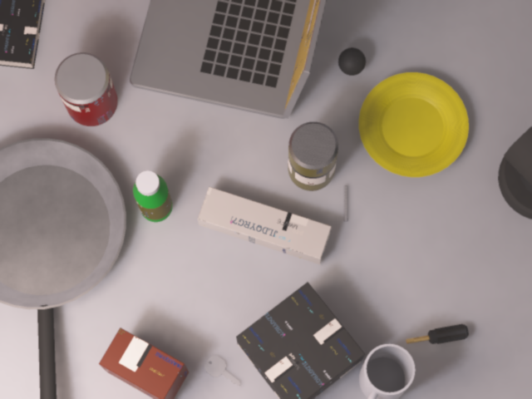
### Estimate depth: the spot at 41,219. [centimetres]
187 centimeters

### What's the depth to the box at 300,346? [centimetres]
176 centimeters

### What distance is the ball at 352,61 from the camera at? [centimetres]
189 centimeters

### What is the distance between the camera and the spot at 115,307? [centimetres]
185 centimeters

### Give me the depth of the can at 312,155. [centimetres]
177 centimeters

